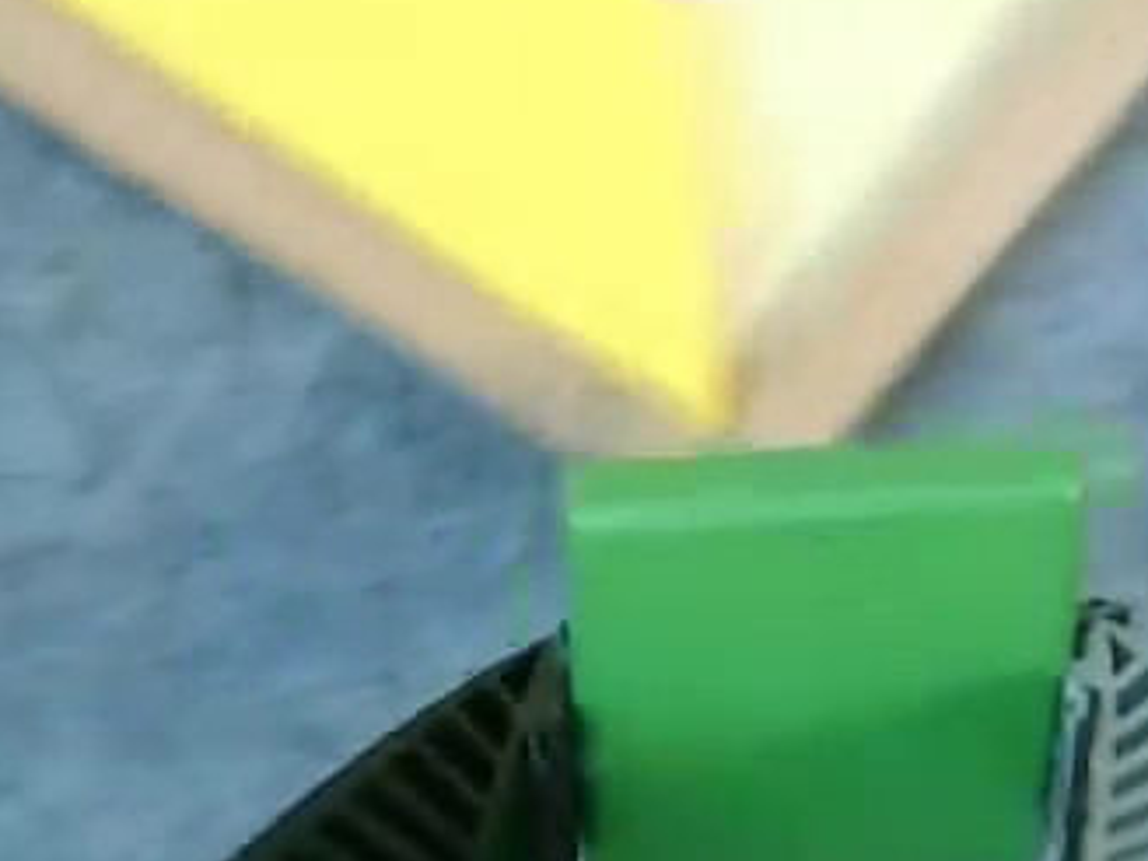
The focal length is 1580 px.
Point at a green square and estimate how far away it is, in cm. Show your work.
Position in the image: (817, 635)
Edges: (576, 688), (1065, 655)
Size in pixels = sqrt((1065 - 576)**2 + (688 - 655)**2) = 490 px
Actual size ~ 3.6 cm
Distance = focal length * actual size / size in pixels = 1580 * 3.6 / 490 = 11.6 cm
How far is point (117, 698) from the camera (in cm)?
17.2
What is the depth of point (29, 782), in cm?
17.6
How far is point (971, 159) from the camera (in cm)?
13.9
